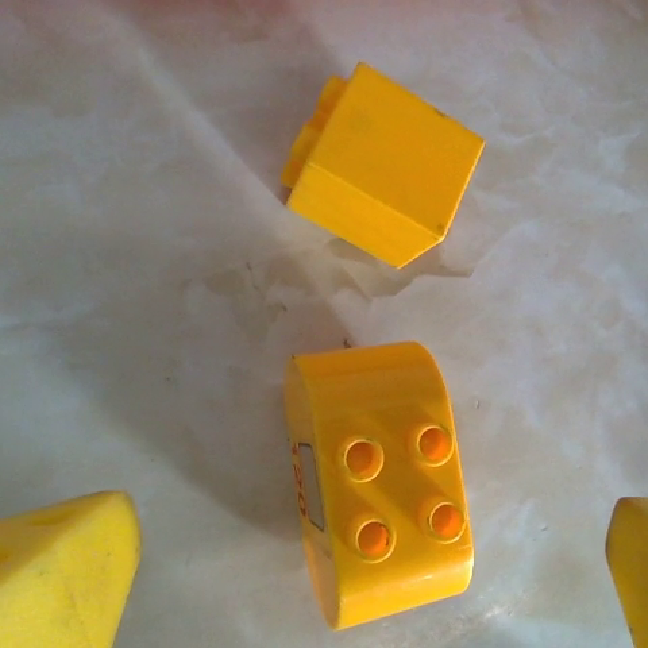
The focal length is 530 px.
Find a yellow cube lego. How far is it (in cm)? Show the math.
Location: (384, 165)
Edges: (306, 124), (456, 210)
Apparent span = sqrt((456 - 306)^2 + (210 - 124)^2) = 173 px
Physical span ≈ 4.3 cm
Distance = focal length * physical span / apparent span = 530 * 4.3 / 173 = 13.2 cm
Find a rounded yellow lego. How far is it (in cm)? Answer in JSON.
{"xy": [381, 486], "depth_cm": 10.9}
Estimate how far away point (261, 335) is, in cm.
14.6
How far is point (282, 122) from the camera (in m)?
0.156
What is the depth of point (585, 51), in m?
0.197
